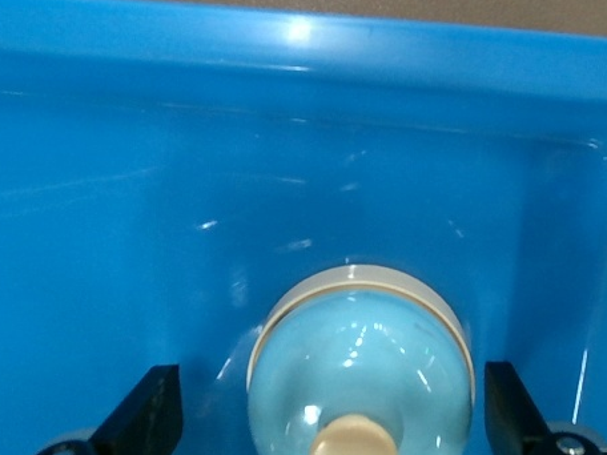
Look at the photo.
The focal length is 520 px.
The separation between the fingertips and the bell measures five centimetres.
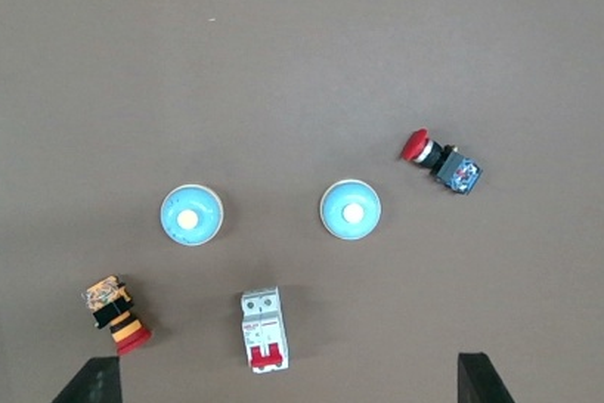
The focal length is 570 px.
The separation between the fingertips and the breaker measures forty centimetres.
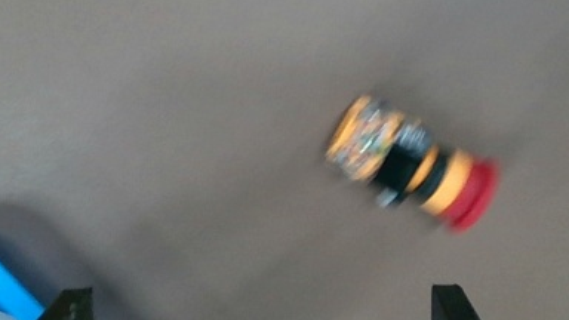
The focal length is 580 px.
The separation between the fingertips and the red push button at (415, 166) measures twelve centimetres.
